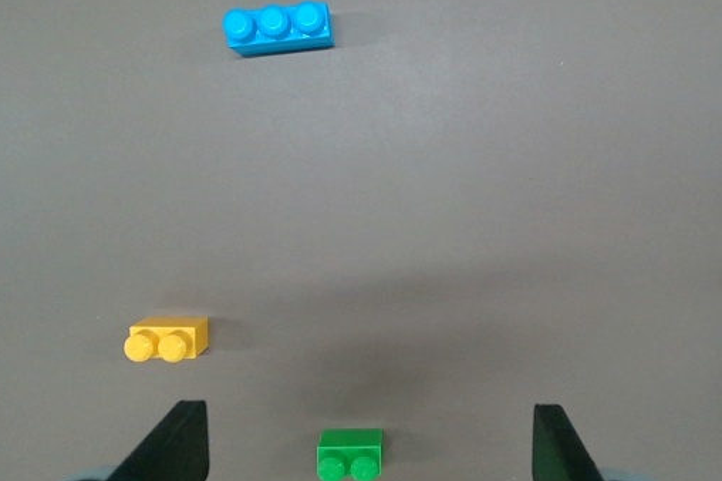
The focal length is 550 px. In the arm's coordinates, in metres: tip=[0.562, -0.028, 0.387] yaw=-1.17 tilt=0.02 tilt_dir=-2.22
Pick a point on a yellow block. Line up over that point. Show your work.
Yellow block: pixel (174, 339)
Where the gripper would land: (395, 228)
Offset right in the image ~ -0.207 m
Offset up in the image ~ -0.093 m
Image right, in the arm's axes = (cos(yaw), sin(yaw)) = (cos(-1.17), sin(-1.17)) = (0.390, -0.921)
Image up, in the arm's axes = (-sin(yaw), cos(yaw)) = (0.921, 0.390)
Move = offset right * image right + offset up * image up = -0.207 * (0.390, -0.921) + (-0.093) * (0.921, 0.390) = (-0.166, 0.154) m
New position = tip + move = (0.562, -0.028) + (-0.166, 0.154) = (0.396, 0.126) m
Distance to move = sqrt((-0.166)**2 + 0.154**2) = 0.226 m
Lined up already (within 0.02 m)? 0.226 >= 0.02, so no
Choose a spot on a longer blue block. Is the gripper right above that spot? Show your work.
Longer blue block: pixel (272, 29)
Where the gripper would land: (395, 228)
Offset right in the image ~ -0.106 m
Offset up in the image ~ 0.187 m
Image right, in the arm's axes = (cos(yaw), sin(yaw)) = (cos(-1.17), sin(-1.17)) = (0.390, -0.921)
Image up, in the arm's axes = (-sin(yaw), cos(yaw)) = (0.921, 0.390)
Move = offset right * image right + offset up * image up = -0.106 * (0.390, -0.921) + 0.187 * (0.921, 0.390) = (0.131, 0.171) m
New position = tip + move = (0.562, -0.028) + (0.131, 0.171) = (0.693, 0.143) m
Distance to move = sqrt(0.131**2 + 0.171**2) = 0.215 m
Lined up (within 0.02 m)? 0.215 >= 0.02, so no
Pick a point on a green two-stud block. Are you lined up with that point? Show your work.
Green two-stud block: pixel (348, 450)
Where the gripper would land: (395, 228)
Offset right in the image ~ -0.048 m
Offset up in the image ~ -0.211 m
Image right, in the arm's axes = (cos(yaw), sin(yaw)) = (cos(-1.17), sin(-1.17)) = (0.390, -0.921)
Image up, in the arm's axes = (-sin(yaw), cos(yaw)) = (0.921, 0.390)
Move = offset right * image right + offset up * image up = -0.048 * (0.390, -0.921) + (-0.211) * (0.921, 0.390) = (-0.213, -0.038) m
New position = tip + move = (0.562, -0.028) + (-0.213, -0.038) = (0.349, -0.066) m
Distance to move = sqrt((-0.213)**2 + (-0.038)**2) = 0.216 m
Lined up (within 0.02 m)? 0.216 >= 0.02, so no
